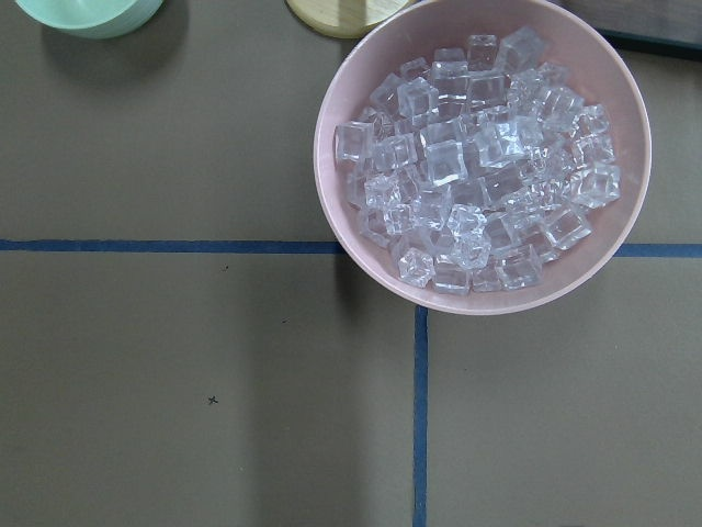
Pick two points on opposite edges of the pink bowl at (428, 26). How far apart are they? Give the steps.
Physical size ~ 20.5 cm
Opposite edges: (314, 157), (649, 157)
Apparent size = 649 - 314 = 335 px
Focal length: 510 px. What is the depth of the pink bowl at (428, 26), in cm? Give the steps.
Depth = focal length * physical size / apparent size = 510 * 20.5 / 335 = 31.2 cm
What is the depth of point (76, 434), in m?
0.421
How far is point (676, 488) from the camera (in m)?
0.375
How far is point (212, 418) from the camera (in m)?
0.412
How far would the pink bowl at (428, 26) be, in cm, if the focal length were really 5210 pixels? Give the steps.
Depth = focal length * physical size / apparent size = 5210 * 20.5 / 335 = 318.8 cm
